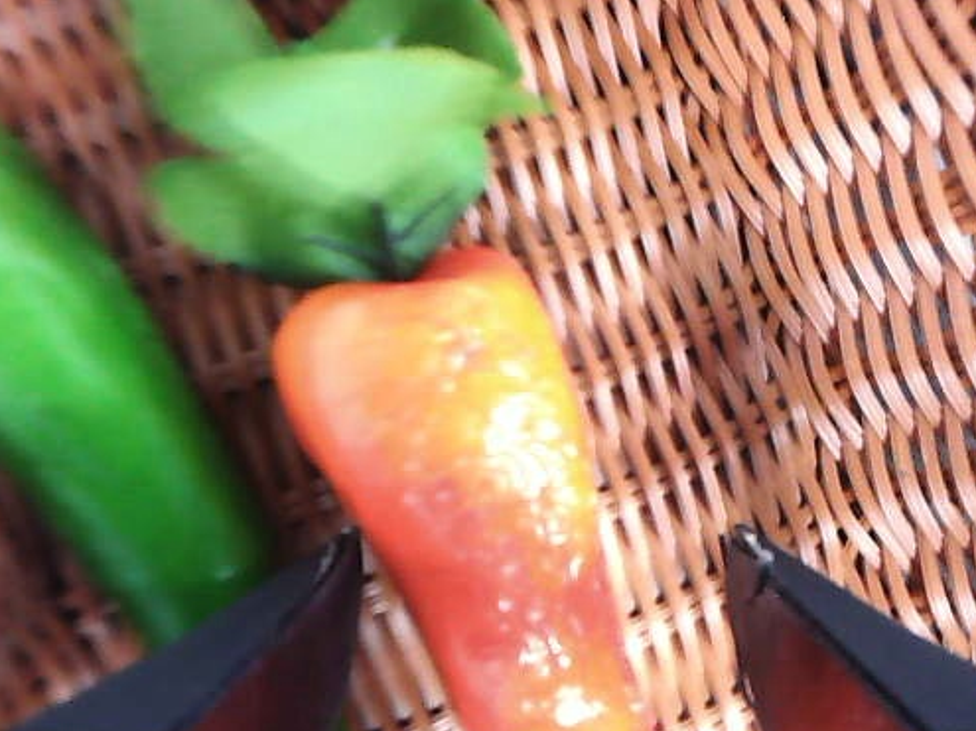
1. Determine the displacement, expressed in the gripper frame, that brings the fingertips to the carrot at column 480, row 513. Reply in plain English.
0.8 centimeters to the left, 1.7 centimeters up and 1.7 centimeters back, gripper frame.
